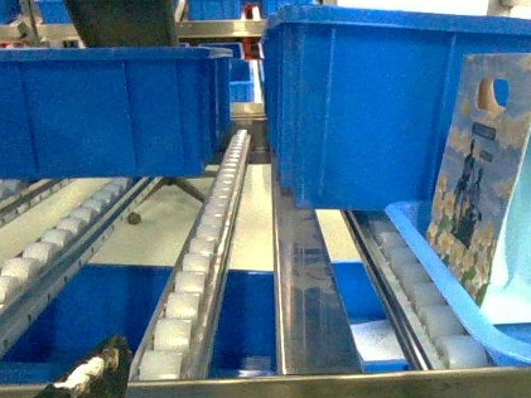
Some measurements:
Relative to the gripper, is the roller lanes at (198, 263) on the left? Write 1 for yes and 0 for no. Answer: 1
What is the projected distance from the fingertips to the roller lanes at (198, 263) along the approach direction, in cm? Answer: Along the gripper's pointing direction, the roller lanes at (198, 263) lies ahead of the fingertips by 26.4 cm.
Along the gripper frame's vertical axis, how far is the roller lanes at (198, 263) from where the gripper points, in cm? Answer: The up/down move of the end effector in its own frame that lines it up with the roller lanes at (198, 263) is 16.0 cm down.
